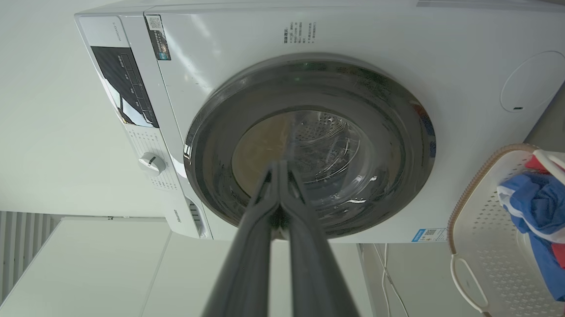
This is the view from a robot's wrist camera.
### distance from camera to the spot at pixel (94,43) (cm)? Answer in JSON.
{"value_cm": 36.7}

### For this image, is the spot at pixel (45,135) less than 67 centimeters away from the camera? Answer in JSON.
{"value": false}

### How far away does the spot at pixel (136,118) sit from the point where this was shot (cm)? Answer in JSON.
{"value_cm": 45.8}

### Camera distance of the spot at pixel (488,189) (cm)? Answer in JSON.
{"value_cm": 47.9}

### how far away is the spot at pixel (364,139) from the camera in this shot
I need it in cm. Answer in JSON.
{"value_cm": 49.1}

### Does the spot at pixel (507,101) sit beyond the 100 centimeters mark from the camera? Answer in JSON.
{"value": false}

